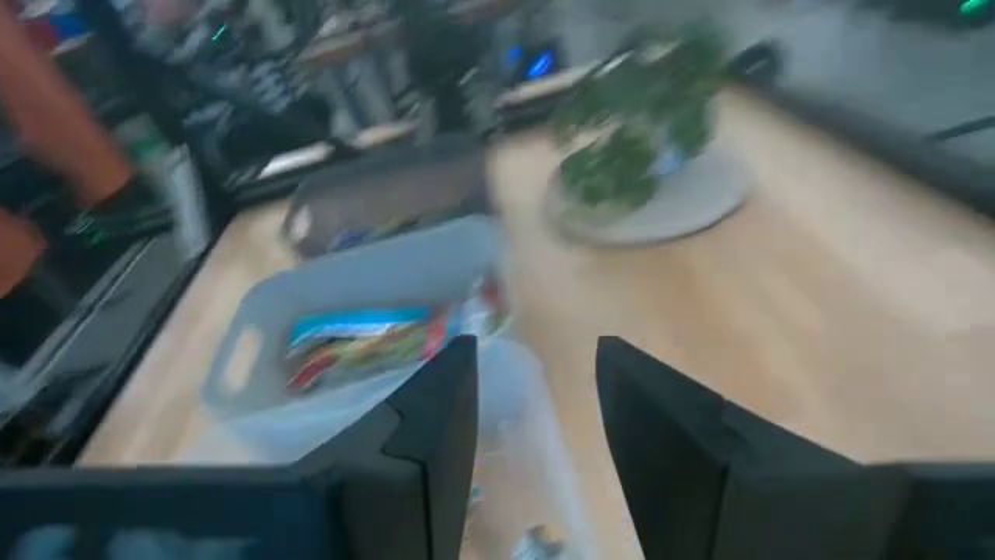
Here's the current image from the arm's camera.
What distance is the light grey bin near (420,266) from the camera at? 395 mm
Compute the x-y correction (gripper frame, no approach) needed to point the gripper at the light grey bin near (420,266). left 71 mm / down 73 mm
